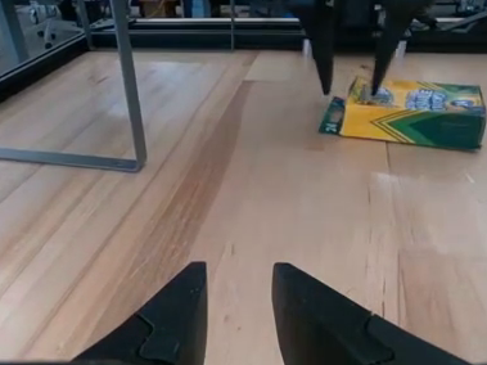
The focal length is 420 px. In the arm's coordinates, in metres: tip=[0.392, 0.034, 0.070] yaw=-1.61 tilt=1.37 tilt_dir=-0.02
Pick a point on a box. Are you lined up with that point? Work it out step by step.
Box: at (406, 111)
Where the gripper would land if lowered straight down: below the image
Offset right in the image ≈ 0.137 m
Offset up in the image ≈ 0.220 m
Image right, in the arm's axes = (cos(yaw), sin(yaw)) = (cos(-1.61), sin(-1.61)) = (-0.039, -0.999)
Image up, in the arm's axes = (-sin(yaw), cos(yaw)) = (0.999, -0.039)
Move = offset right * image right + offset up * image up = 0.137 * (-0.039, -0.999) + 0.220 * (0.999, -0.039) = (0.214, -0.145) m
Target = tip + move = (0.392, 0.034) + (0.214, -0.145) = (0.606, -0.111) m
Length of the move = sqrt(0.214^2 + (-0.145)^2) = 0.258 m
Lined up (within 0.02 m)? 0.258 >= 0.02, so no
